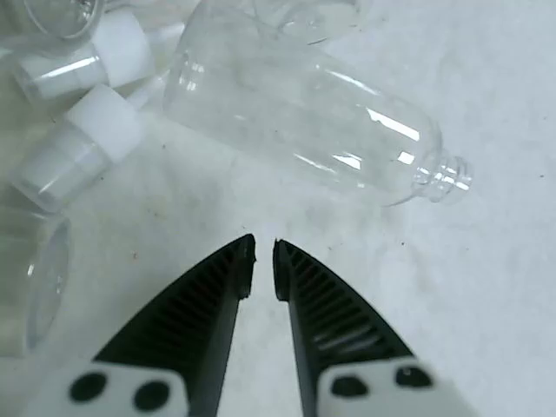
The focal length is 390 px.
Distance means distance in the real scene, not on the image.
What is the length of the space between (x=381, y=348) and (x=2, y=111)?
152mm

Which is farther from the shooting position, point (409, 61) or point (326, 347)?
point (409, 61)

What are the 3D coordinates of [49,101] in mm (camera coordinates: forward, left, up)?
(140, 85, 38)

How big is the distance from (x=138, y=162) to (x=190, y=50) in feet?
0.164

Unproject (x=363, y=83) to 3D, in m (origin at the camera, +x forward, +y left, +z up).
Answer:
(0.183, -0.036, 0.058)

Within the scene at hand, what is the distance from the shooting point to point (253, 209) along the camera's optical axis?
0.166m

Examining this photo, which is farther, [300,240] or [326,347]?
[300,240]

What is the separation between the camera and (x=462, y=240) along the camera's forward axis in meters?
0.192

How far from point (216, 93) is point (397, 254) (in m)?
0.108

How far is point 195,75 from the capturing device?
6.32 inches

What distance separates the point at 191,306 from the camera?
3.98 inches

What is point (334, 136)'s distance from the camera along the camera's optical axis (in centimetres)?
17.6

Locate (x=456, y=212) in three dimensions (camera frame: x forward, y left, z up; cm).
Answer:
(19.3, -8.4, -0.2)

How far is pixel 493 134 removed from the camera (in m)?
0.201

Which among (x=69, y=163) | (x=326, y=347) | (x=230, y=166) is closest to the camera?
(x=326, y=347)

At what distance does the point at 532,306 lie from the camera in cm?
20.5

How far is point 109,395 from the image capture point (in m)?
0.071

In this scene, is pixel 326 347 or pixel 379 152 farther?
pixel 379 152

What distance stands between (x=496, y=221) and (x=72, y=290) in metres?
0.195

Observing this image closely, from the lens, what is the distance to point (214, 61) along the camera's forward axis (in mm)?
163

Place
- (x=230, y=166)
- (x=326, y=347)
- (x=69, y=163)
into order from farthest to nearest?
(x=230, y=166), (x=69, y=163), (x=326, y=347)

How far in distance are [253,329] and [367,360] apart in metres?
0.086

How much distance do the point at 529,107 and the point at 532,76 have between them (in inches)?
0.68
